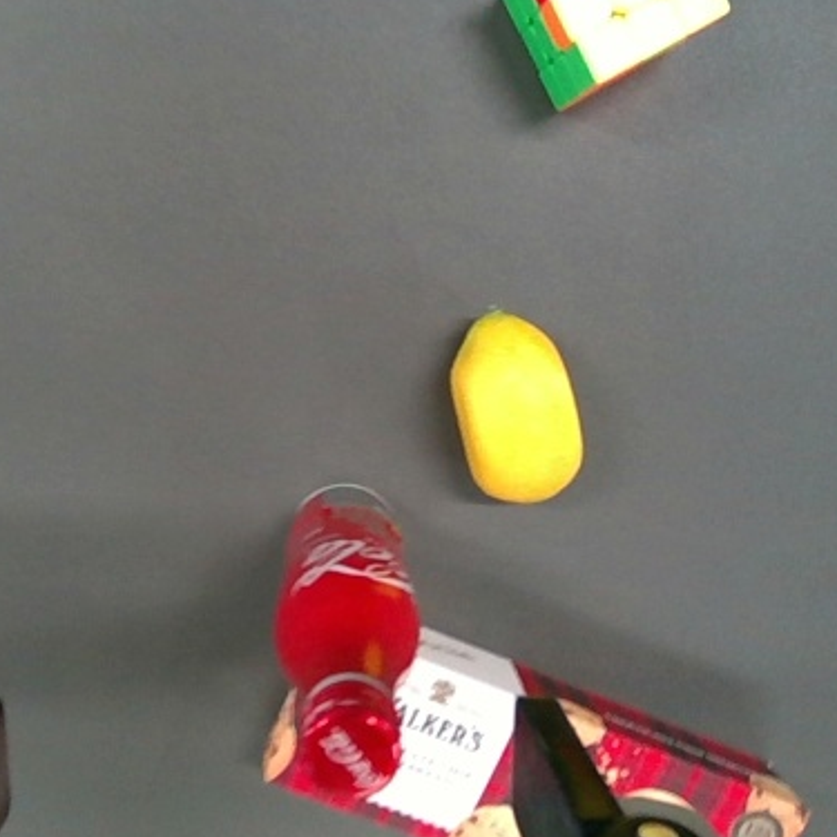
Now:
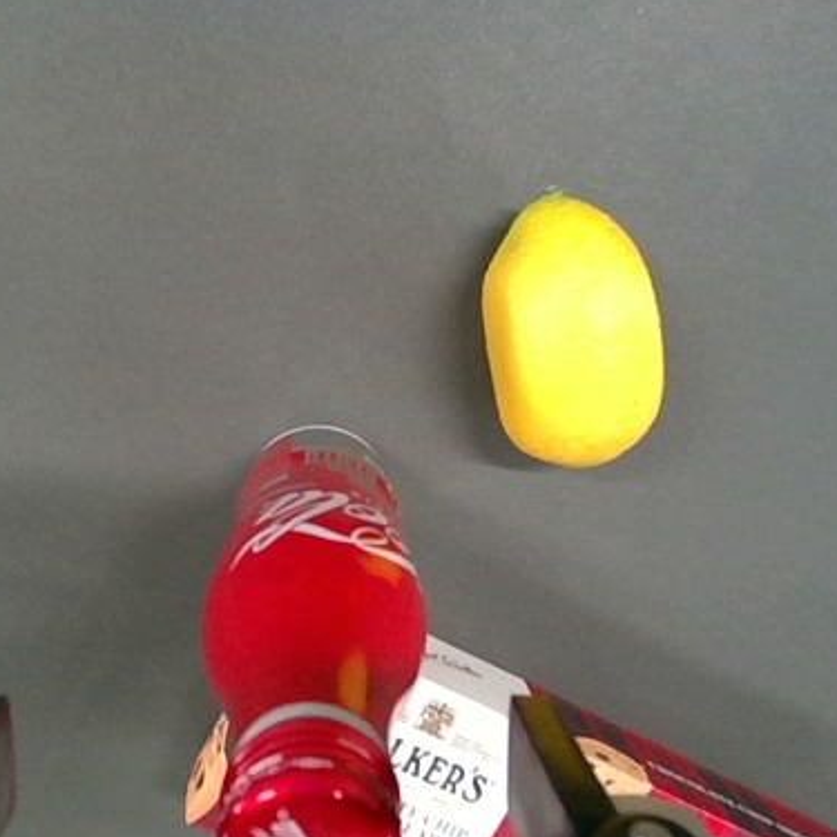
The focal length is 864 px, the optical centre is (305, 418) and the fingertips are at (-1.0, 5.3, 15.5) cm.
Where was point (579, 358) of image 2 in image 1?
[518, 430]
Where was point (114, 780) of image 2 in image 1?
[209, 754]
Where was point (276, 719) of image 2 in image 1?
[328, 683]
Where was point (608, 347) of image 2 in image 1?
[538, 420]
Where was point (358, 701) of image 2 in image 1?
[375, 671]
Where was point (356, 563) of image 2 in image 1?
[370, 589]
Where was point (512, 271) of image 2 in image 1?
[468, 371]
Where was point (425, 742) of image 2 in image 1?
[435, 709]
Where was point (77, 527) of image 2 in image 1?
[167, 566]
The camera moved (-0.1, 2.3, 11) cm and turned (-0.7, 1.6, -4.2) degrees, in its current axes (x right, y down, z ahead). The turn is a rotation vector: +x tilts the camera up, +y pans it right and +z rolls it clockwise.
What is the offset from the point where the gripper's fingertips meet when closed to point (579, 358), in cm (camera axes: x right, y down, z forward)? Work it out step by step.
In image 1: (518, 430)
Lens distortion: small
Without the rotation = (518, 430) rotated by (0.7, -1.6, 4.2) degrees = (492, 434)
Parallax in x = 492 - 579 = -87 px
Pixels from centre = 492 - 305 = 187 px
Depth = (focal length * move right - pixels from centre * move ahead) / parallax = (864 * (-0.1) - 187 * 11) / (-87) = (-86.4 - 2057) / (-87) = -2143.4 / (-87) = 24.6 cm
Right of the camera = (x - centre x) * depth / focal length = (579 - 305) * 24.6 / 864 = 7.8 cm
Down from the camera = (y - centre y) * depth / focal length = (358 - 418) * 24.6 / 864 = -1.7 cm
From the fingertips = (right, down, depth) - fingertips = (7.8, -1.7, 24.6) - (-1.0, 5.3, 15.5) = (8.8, -7.0, 9.1) cm
Would the fingertips close on that exact spot? no
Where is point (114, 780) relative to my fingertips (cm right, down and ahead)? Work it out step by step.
In image 1: (209, 754)
Lens distortion: small
Without the rotation = (209, 754) rotated by (0.7, -1.6, 4.2) degrees = (161, 734)
Parallax in x = 161 - 114 = 47 px
Pixels from centre = 161 - 305 = -144 px
Depth = (focal length * move right - pixels from centre * move ahead) / parallax = (864 * (-0.1) - (-144) * 11) / 47 = (-86.4 - (-1584)) / 47 = 1497.6 / 47 = 31.9 cm
Right of the camera = (x - centre x) * depth / focal length = (114 - 305) * 31.9 / 864 = -7.1 cm
Down from the camera = (y - centre y) * depth / focal length = (780 - 418) * 31.9 / 864 = 13.4 cm
From the fingertips = (right, down, depth) - fingertips = (-7.1, 13.4, 31.9) - (-1.0, 5.3, 15.5) = (-6.1, 8.1, 16.4) cm
Would the fingertips close on that exact spot? no
